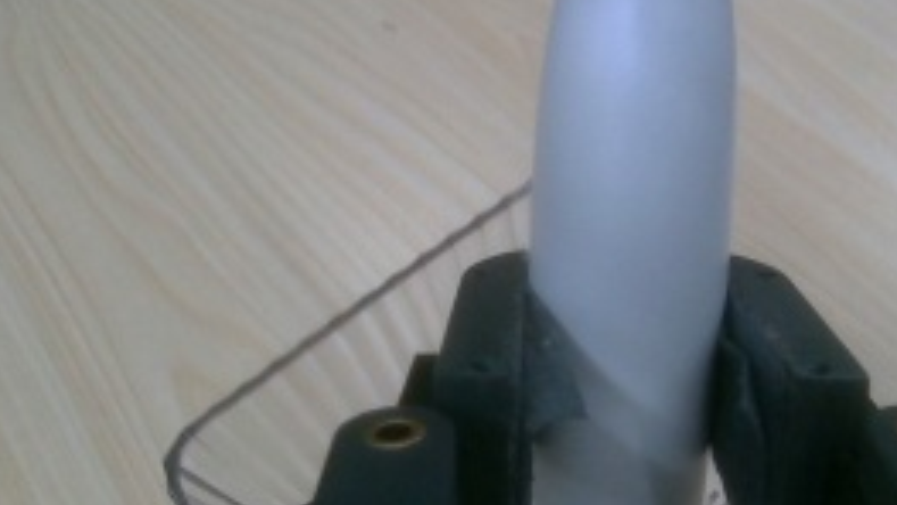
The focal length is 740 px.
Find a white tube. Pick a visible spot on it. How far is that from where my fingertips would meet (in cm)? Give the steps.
Where the fingertips would meet: at (606, 305), depth ≈ 11.2 cm
White tube: at (636, 97), depth ≈ 8.0 cm
Forward = object depth − fingertip depth = 8.0 − 11.2 = -3.2 cm
Right of the fingertips ≈ 0.1 cm
Down from the fingertips ≈ -2.4 cm
Distance = √(forward² + right² + down²) = √((-3.2)² + 0.1² + (-2.4)²) = 4.0 cm
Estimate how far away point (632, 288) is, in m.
0.084
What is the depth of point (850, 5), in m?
0.332
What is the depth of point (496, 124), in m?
0.298
